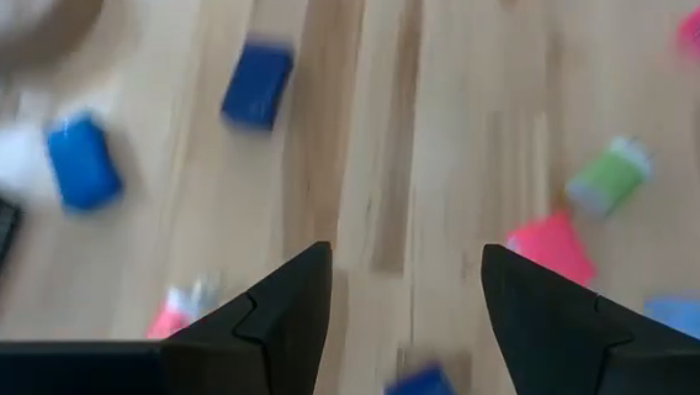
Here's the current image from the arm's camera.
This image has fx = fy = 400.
### Give the depth of the point at <68, 128> relative to the camera.
(A) 13 cm (B) 28 cm (C) 7 cm
B

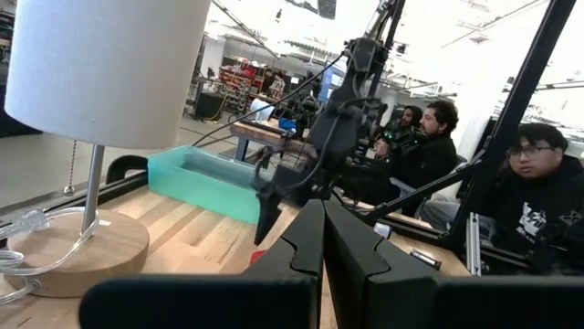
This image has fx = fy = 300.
### Give the depth of the point at <543, 49> relative to the camera.
(A) 56 cm (B) 12 cm (C) 26 cm
A

